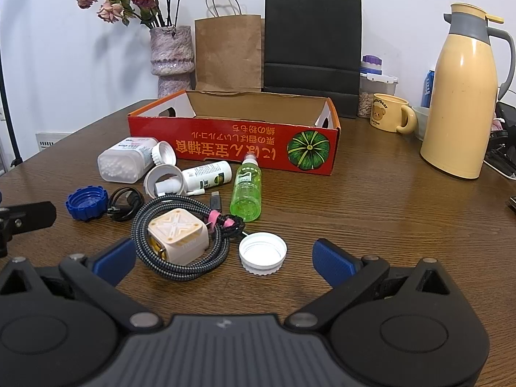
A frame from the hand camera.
(1) Using top-left origin pixel coordinates, which of the green translucent bottle at (246, 192) or the yellow mug has the maximum vertical coordinate?
Solution: the green translucent bottle
(2) If sunlight bounced off a mirror at the ridged blue cap at (86, 202) and landed on the white spray bottle at (206, 177), which way in the frame would the reflected light travel, left or right?
Solution: right
(3) If the image were rotated 180 degrees, which side would the yellow mug be on, left or right?
Solution: left
(4) If x were measured rightward from the left edge, which of the yellow mug and the image centre would have the higher x, the object or the centre?
Solution: the object
(5) Laying a cloth over one half of the frame, right or left, which half leaves the ridged blue cap at (86, 202) uncovered?
Solution: right
(6) If a background remover erased everything farther away than the nearer of the yellow mug and the white screw cap at (262, 253), would the yellow mug survive?
Solution: no
